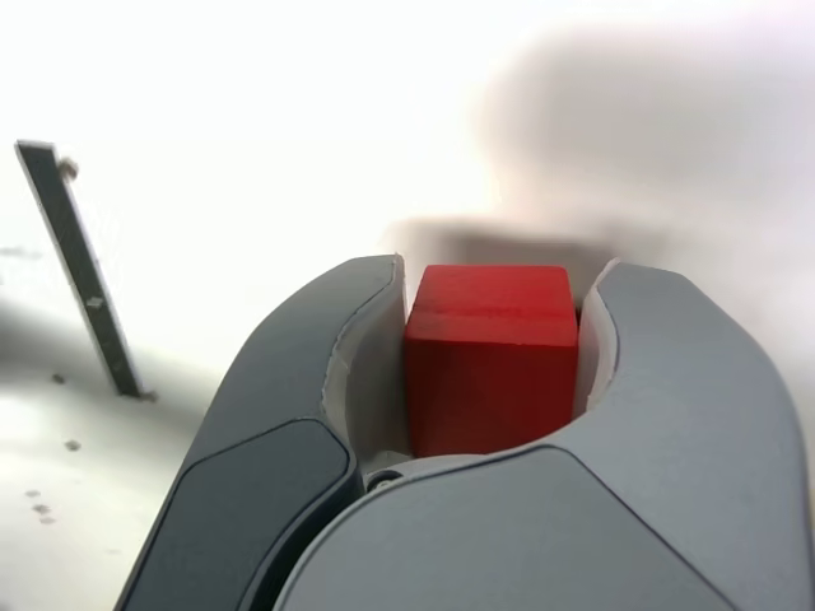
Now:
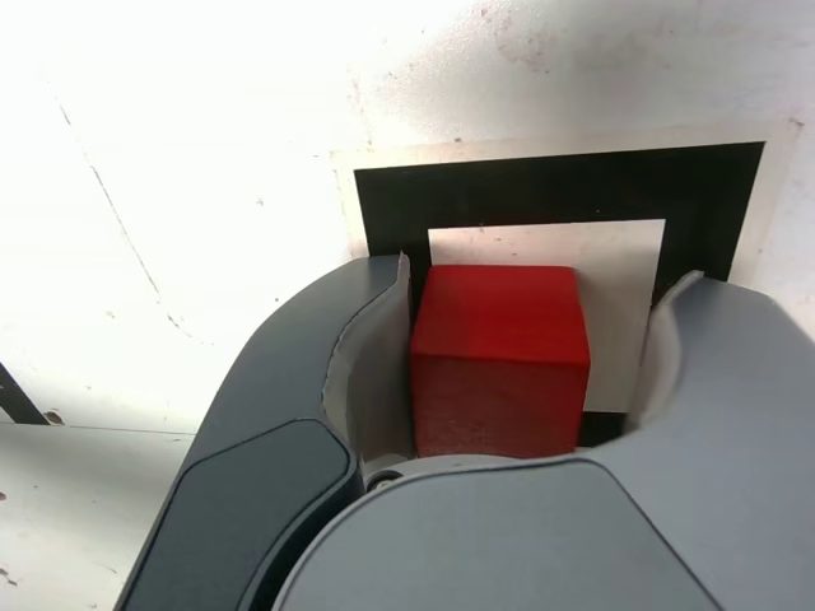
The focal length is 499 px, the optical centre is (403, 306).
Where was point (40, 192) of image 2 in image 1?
[213, 250]
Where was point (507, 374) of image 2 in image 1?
moved
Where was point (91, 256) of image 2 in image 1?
[233, 295]
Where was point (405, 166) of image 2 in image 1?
hidden
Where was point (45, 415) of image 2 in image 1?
[144, 393]
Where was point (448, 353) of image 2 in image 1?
moved
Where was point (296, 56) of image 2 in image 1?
[421, 216]
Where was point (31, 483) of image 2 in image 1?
[106, 441]
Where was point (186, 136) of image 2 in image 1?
[333, 242]
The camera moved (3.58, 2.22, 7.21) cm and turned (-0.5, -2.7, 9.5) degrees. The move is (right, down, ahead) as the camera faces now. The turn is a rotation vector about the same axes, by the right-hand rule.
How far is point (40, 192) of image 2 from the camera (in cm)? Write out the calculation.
Same point in image 1: (213, 250)
Lens distortion: small
With the camera's turn undone = (213, 250) rotated by (0.5, 2.7, -9.5) degrees = (232, 276)
Shift in x = 232 - 40 = 192 px
Pixels from centre = 232 - 403 = -171 px
Depth = (focal length × move right - pixels from centre × move ahead) / shift = (499 × 3.58 - (-171) × 7.21) / 192 = (1786.42 - (-1232.91)) / 192 = 3019.33 / 192 = 15.7 cm
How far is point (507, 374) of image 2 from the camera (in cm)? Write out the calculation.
Same point in image 1: it moved, so can't triangulate
Depth by eye ≈ 11.1 cm
